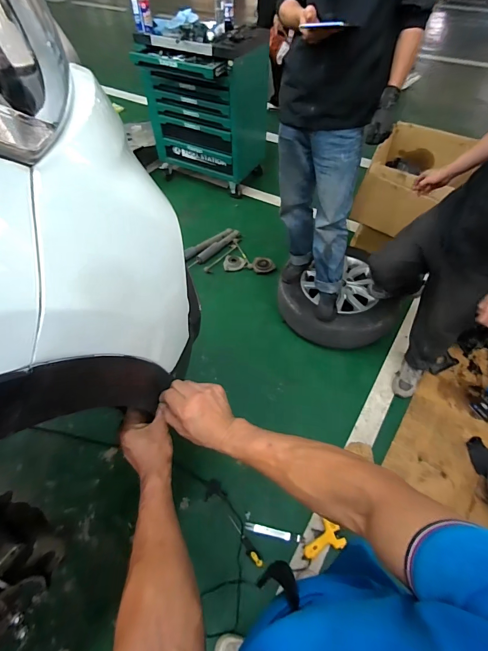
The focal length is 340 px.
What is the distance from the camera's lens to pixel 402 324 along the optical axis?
1921 millimetres

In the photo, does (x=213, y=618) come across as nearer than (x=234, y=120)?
Yes

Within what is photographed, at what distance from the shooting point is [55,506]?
146.6cm

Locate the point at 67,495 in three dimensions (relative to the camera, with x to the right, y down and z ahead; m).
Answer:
(-0.769, 0.742, 1.491)

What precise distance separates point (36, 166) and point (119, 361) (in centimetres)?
23.4

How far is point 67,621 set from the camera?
49.68 inches

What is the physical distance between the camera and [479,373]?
5.694ft

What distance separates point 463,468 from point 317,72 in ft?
5.379

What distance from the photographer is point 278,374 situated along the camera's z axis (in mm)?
1716

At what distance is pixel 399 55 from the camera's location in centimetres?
111.1

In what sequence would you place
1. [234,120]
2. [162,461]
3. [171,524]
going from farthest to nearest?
[234,120] > [162,461] > [171,524]

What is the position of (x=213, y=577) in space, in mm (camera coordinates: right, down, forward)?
(-114, 934, 1265)

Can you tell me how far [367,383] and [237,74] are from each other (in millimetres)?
1989

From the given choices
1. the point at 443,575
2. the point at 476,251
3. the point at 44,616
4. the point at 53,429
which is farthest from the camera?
the point at 53,429

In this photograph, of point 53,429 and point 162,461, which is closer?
point 162,461

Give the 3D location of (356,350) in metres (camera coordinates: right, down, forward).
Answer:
(0.570, 0.127, 1.739)

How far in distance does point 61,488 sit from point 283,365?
45.53 inches

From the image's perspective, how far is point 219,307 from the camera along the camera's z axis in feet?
6.233

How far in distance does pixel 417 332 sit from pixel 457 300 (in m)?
0.216

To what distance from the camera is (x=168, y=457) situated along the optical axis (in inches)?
20.77

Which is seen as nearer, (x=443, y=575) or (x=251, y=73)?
(x=443, y=575)

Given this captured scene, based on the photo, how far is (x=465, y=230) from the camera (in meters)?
1.136

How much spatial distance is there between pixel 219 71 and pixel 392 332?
1811 mm
